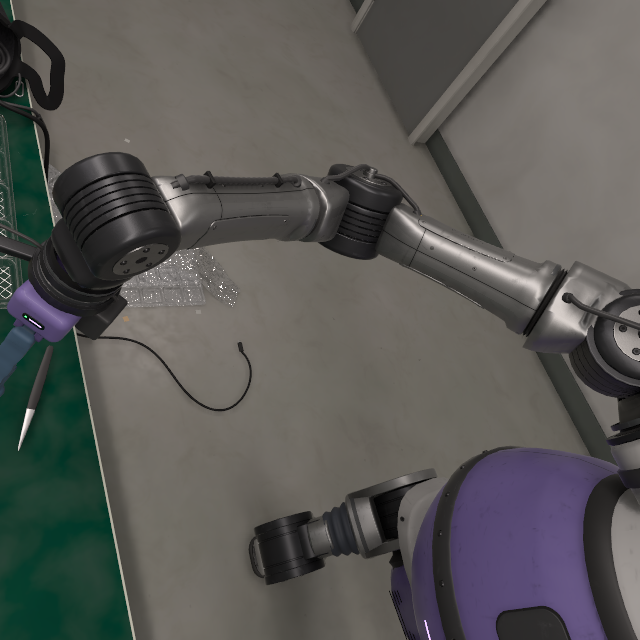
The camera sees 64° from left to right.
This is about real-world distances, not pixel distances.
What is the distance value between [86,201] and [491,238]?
7.691 feet

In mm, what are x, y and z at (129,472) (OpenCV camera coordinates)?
(-474, 379, 1266)

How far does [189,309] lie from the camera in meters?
1.565

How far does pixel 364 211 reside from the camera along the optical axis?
57.1 cm

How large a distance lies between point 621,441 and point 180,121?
1.876 m

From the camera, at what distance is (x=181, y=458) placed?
1.342m

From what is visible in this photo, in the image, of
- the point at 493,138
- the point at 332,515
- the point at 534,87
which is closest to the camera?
the point at 332,515

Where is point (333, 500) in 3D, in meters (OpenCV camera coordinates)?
(0.040, 0.529, 1.491)

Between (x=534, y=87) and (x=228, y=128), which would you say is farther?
(x=534, y=87)

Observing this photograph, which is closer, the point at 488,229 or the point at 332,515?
the point at 332,515

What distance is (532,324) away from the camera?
0.531 m

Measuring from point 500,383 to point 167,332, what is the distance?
134.9cm

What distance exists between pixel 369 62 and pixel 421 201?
0.992 m

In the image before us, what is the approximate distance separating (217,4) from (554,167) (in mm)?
1731

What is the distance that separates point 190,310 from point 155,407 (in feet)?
1.085

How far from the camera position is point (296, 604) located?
51.38 inches

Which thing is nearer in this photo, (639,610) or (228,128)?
(639,610)

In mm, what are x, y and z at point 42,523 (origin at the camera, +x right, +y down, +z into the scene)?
(-274, 201, 503)

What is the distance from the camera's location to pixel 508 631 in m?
0.531

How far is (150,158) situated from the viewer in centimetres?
177.6

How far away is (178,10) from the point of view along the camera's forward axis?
7.391ft

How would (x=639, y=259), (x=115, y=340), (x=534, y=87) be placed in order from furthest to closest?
(x=534, y=87)
(x=639, y=259)
(x=115, y=340)

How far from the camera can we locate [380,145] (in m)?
2.509
